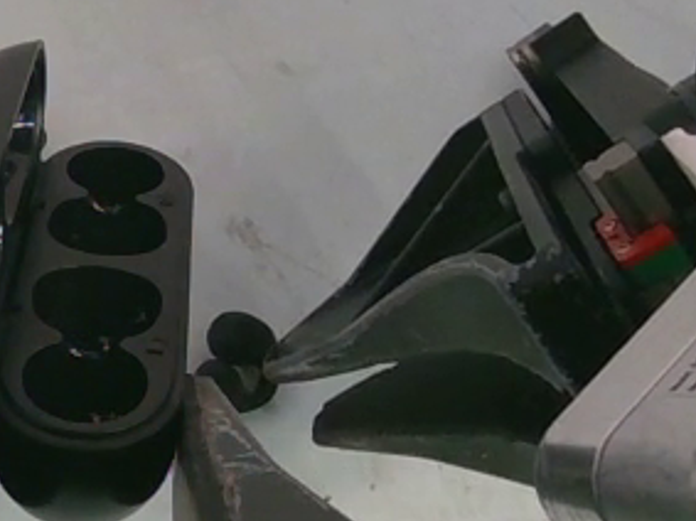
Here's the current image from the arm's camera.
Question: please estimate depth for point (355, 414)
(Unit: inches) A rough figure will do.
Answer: about 10 inches

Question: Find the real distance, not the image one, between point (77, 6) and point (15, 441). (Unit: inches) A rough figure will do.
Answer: about 9 inches

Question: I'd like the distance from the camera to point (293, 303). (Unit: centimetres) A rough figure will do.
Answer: about 30 centimetres

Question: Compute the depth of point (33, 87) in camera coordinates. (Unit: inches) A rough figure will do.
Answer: about 6 inches

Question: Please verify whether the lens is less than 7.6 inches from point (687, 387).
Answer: yes

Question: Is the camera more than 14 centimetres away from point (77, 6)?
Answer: yes

